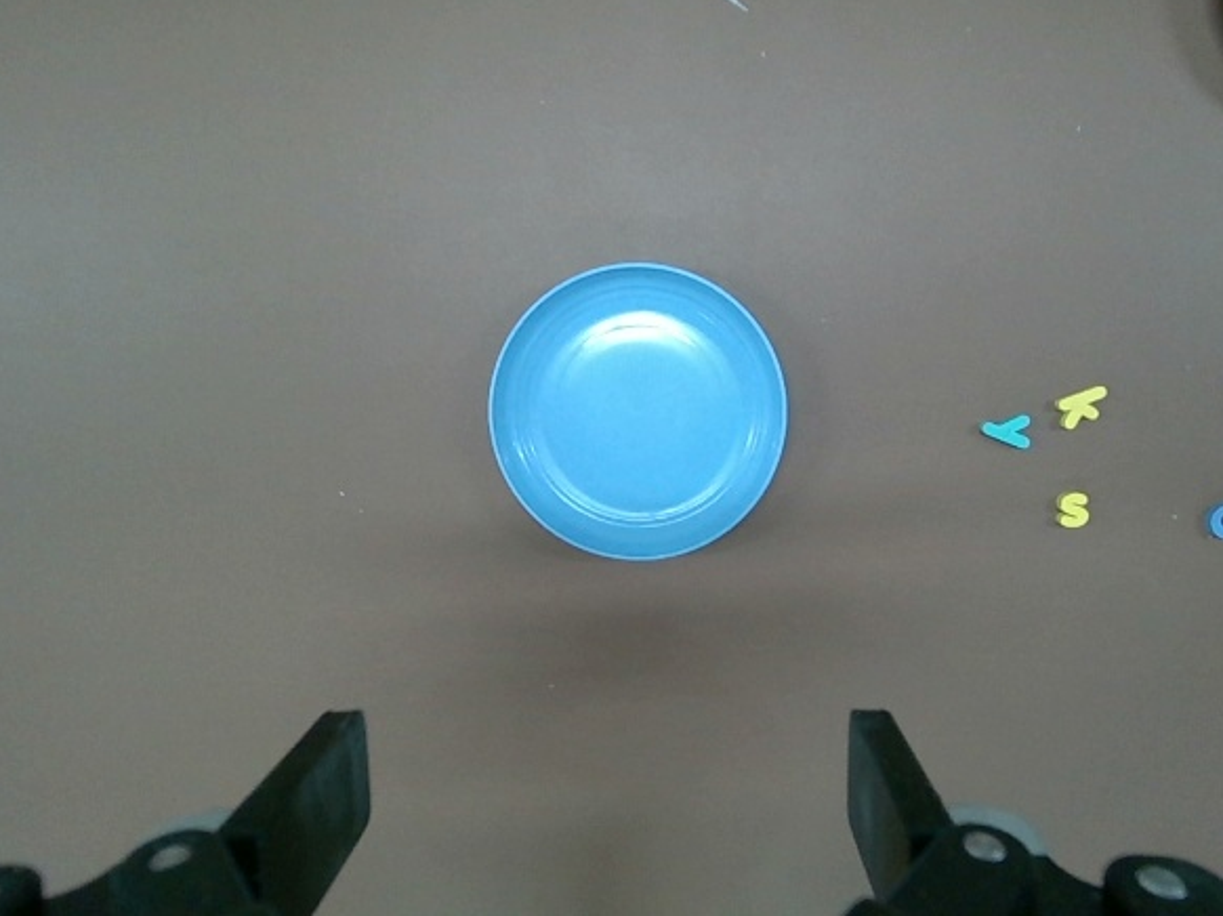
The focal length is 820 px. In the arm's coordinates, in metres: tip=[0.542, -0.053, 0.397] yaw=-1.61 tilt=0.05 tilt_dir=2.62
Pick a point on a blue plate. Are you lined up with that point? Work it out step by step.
Blue plate: at (635, 412)
Going straight down, the gripper lands at: (661, 434)
Gap right in the picture ~ -0.018 m
Gap up in the picture ~ 0.015 m
Picture right, in the arm's axes = (cos(yaw), sin(yaw)) = (cos(-1.61), sin(-1.61)) = (-0.039, -0.999)
Picture up, in the arm's axes = (-sin(yaw), cos(yaw)) = (0.999, -0.039)
Move = gap right * picture right + gap up * picture up = -0.018 * (-0.039, -0.999) + 0.015 * (0.999, -0.039) = (0.016, 0.017) m
New position = tip + move = (0.542, -0.053) + (0.016, 0.017) = (0.558, -0.036) m
Distance to move = sqrt(0.016**2 + 0.017**2) = 0.023 m
Lined up (within 0.02 m)? 0.023 >= 0.02, so no
